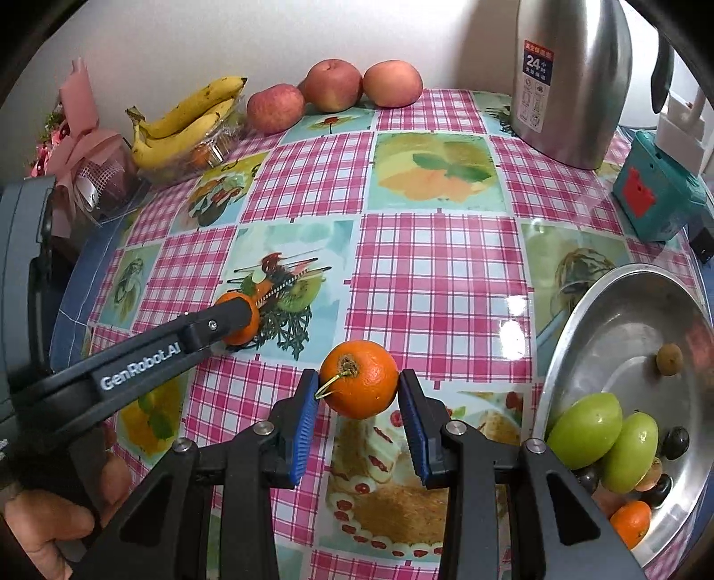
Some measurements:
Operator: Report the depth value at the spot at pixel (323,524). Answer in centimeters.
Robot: 12.9 centimeters, roughly.
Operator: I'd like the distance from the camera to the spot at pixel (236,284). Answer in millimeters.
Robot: 212 millimeters, roughly.
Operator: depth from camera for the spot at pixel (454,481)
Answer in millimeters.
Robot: The spot at pixel (454,481) sits about 61 millimeters away.
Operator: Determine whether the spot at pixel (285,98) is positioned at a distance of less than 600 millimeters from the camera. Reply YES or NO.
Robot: YES.
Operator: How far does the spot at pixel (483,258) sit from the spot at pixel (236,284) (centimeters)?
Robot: The distance is about 19.1 centimeters.
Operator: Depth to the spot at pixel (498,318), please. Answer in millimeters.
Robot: The depth is 155 millimeters.
